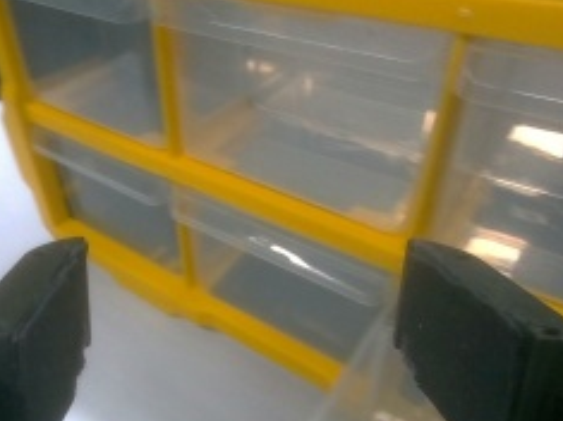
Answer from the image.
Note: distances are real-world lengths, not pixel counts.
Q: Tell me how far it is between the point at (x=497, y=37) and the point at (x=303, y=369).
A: Roughly 193mm
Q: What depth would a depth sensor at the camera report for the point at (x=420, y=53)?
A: Roughly 169mm
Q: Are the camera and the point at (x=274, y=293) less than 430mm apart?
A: Yes
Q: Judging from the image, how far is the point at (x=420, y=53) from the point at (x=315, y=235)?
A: Roughly 88mm
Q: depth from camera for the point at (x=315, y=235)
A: Roughly 229mm
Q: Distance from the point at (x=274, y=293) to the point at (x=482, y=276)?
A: Roughly 201mm
